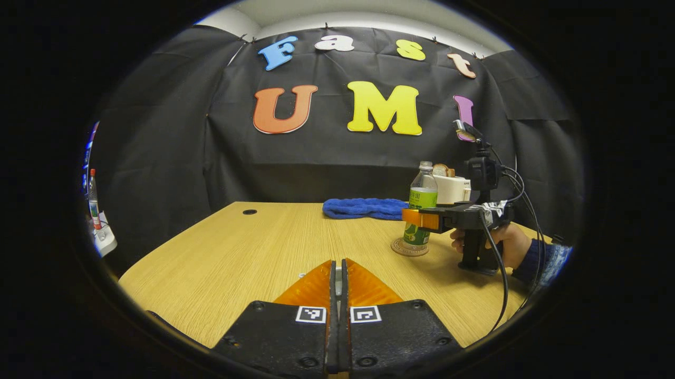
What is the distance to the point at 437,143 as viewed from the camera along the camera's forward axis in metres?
0.636

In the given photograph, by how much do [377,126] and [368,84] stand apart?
0.810ft

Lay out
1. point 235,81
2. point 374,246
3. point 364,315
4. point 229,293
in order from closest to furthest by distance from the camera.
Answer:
point 364,315 → point 229,293 → point 374,246 → point 235,81

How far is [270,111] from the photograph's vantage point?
63.3cm

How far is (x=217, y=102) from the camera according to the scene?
58.4 cm

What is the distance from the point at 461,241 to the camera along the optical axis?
0.220 meters

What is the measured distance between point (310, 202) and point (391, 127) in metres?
0.499

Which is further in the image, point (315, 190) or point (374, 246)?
point (315, 190)

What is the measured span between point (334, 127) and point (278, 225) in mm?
477

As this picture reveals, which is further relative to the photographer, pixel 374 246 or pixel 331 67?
pixel 331 67

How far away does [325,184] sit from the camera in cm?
68.1

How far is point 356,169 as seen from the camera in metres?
0.665

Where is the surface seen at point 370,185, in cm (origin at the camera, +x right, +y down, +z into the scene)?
(13.9, -3.5, 68.1)

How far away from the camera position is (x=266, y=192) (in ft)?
2.269

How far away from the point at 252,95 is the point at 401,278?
94.9 centimetres

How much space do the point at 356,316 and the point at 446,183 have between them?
1.894ft

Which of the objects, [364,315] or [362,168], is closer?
[364,315]

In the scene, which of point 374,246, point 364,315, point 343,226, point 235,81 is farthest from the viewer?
point 235,81

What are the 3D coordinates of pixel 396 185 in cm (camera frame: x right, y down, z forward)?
(25.3, -3.9, 68.1)

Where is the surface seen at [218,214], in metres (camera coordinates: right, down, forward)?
(-0.426, 0.088, 0.498)

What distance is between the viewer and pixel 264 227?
0.438 meters

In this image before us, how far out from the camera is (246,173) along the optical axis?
67.1 centimetres

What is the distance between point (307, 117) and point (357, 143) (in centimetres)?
24.6
